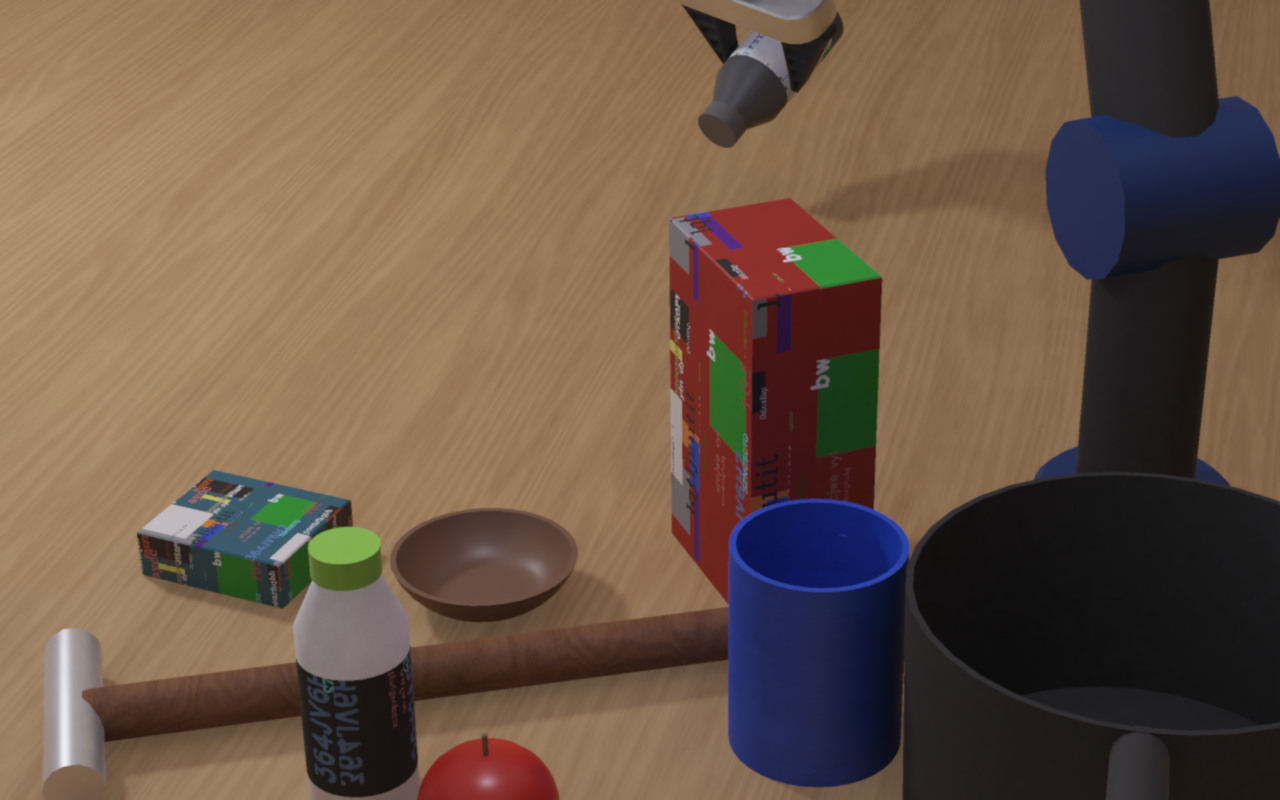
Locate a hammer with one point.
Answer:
(275,688)

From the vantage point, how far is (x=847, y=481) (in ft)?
3.75

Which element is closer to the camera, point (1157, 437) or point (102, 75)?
point (1157, 437)

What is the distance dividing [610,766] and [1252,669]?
292 mm

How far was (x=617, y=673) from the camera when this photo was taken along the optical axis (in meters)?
1.12

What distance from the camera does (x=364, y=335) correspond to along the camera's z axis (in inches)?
57.49

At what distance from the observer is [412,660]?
3.611 ft

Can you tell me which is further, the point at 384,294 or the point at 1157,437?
the point at 384,294

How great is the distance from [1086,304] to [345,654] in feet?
2.15

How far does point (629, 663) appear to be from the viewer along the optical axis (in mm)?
1119

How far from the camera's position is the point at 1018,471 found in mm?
1300

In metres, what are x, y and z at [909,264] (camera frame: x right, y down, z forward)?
(0.174, -0.087, 1.542)

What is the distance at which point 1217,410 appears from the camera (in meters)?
1.36

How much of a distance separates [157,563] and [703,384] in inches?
11.53

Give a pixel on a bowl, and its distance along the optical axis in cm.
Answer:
[484,563], 121.4 cm

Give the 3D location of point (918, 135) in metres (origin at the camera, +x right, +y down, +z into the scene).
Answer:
(0.203, -0.193, 1.744)

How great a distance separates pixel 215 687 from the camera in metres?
1.08

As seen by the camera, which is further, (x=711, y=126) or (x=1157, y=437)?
(x=711, y=126)

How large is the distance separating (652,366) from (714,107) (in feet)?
0.79
